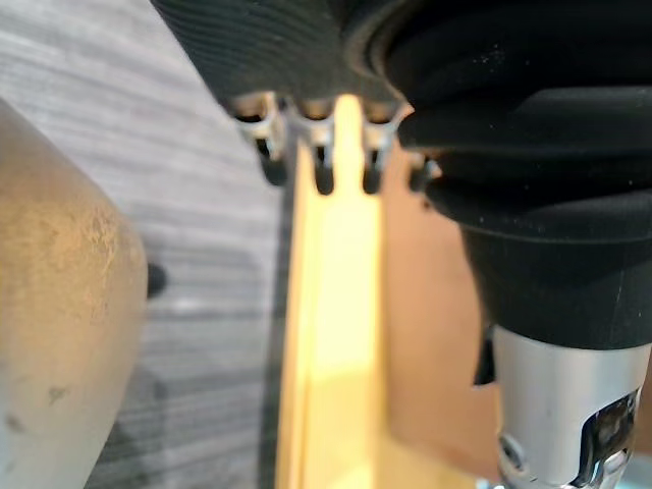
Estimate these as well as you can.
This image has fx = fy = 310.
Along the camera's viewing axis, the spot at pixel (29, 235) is 10 centimeters out.
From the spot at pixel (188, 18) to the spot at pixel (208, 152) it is 57 centimeters.
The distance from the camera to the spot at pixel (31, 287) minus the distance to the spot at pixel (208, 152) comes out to -49 centimeters.
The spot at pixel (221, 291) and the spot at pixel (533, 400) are 57 centimeters apart.
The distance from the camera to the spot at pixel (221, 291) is 57 centimeters.
